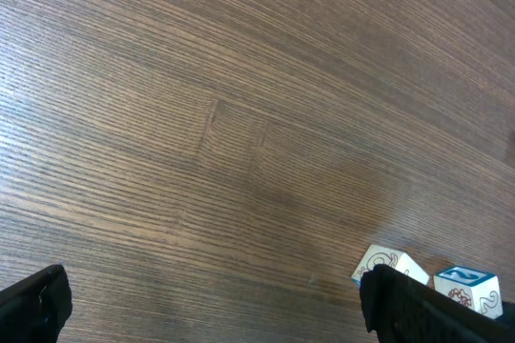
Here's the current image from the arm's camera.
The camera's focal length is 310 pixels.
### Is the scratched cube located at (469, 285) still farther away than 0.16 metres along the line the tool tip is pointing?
no

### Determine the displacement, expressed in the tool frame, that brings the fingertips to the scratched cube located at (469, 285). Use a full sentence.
In the end effector's own frame, reaching the scratched cube located at (469, 285) takes a move of 7.1 inches right, 3.9 inches down and 3.7 inches forward.

